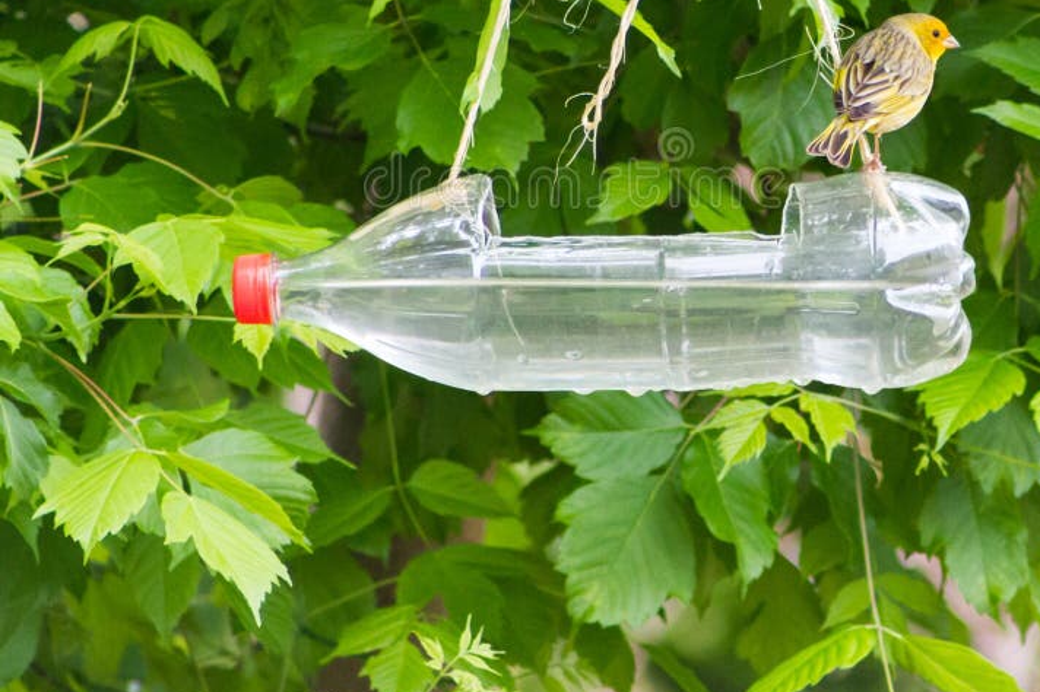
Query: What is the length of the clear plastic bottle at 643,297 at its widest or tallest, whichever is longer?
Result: Roughly 0.329 m.
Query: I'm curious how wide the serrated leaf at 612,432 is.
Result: Roughly 0.048 m.
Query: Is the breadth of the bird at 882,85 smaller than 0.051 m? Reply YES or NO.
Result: YES.
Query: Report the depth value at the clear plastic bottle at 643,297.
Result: Roughly 1.054 m.
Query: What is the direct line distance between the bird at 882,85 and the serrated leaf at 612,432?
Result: Roughly 0.404 m.
